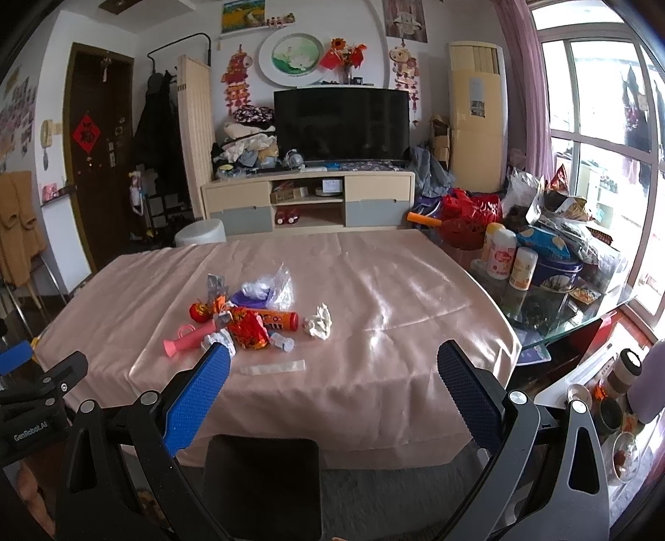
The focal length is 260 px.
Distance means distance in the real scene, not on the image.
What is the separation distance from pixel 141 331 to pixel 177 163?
1.93 metres

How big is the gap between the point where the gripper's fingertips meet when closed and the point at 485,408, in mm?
82

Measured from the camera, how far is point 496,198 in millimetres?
559

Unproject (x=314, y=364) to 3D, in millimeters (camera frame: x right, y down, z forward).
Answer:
(-22, 116, 313)

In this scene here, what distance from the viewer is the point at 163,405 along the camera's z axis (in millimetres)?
65

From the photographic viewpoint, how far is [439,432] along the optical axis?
33.0 cm

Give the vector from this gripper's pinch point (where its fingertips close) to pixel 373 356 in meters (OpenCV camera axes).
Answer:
(0.054, 0.070, 0.191)

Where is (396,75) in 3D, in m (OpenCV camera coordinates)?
(0.549, -1.673, 1.633)

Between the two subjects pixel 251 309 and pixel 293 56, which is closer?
pixel 251 309

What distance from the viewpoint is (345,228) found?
5.700 ft

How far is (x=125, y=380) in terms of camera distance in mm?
265

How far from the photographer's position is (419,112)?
1.79 m

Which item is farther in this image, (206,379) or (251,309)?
(251,309)

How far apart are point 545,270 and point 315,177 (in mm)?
1534

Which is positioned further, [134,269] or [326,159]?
[326,159]

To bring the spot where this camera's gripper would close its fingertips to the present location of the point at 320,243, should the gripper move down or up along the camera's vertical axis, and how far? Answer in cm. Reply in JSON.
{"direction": "up", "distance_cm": 11.5}

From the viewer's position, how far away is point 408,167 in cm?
167.9

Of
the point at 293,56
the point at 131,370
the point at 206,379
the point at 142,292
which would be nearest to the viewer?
the point at 206,379

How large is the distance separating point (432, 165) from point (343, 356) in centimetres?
177.8

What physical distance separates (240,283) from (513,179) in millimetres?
845

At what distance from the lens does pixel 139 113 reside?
1.51m

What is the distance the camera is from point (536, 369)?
0.43 meters

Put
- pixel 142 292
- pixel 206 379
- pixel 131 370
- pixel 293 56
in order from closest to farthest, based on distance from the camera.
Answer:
1. pixel 206 379
2. pixel 131 370
3. pixel 142 292
4. pixel 293 56

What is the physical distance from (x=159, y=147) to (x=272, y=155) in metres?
1.03

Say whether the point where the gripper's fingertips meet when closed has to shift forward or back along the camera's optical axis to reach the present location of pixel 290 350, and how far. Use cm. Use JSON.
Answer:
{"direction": "forward", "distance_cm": 20.5}

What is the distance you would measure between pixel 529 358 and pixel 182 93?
2081 millimetres

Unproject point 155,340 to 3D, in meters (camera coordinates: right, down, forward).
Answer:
(-0.289, 0.109, 0.338)
